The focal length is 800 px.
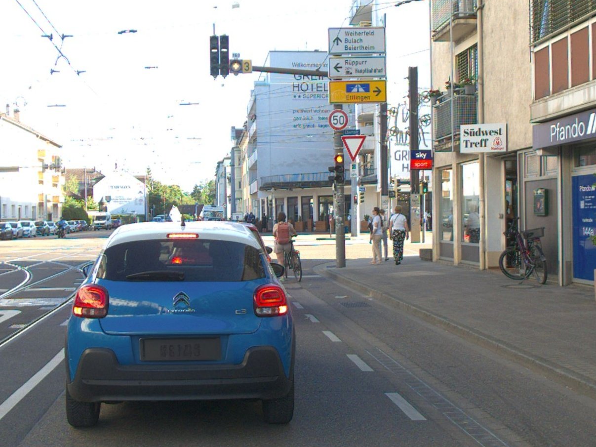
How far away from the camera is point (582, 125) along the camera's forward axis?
43.9 feet

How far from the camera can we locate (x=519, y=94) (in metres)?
17.1

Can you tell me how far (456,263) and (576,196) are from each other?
7037 mm

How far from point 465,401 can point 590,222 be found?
8404mm

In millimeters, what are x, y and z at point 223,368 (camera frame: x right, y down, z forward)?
(-514, 961, 5522)

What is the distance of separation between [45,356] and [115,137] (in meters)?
34.3

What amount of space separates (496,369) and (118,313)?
13.9ft

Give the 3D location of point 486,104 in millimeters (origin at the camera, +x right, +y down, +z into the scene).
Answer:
(4475, -2685, 19078)

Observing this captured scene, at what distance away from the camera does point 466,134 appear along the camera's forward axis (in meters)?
18.0

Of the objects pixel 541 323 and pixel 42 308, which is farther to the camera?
pixel 42 308

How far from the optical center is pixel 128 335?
5464 millimetres

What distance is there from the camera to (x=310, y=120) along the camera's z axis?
7435 centimetres

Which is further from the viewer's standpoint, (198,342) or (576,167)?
(576,167)

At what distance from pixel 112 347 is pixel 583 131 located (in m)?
10.1

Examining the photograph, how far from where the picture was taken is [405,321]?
1188 cm

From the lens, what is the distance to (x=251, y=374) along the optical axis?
552 cm

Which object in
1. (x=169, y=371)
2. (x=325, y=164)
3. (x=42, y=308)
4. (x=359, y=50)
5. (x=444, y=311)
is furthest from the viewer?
(x=325, y=164)

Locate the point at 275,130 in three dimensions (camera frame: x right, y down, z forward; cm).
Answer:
(-210, -822, 7395)

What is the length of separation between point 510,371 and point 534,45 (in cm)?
828

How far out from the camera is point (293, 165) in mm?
74139

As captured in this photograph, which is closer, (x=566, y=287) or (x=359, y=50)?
(x=566, y=287)

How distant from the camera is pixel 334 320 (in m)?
12.5

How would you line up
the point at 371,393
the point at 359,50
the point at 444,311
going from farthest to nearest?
the point at 359,50 > the point at 444,311 > the point at 371,393
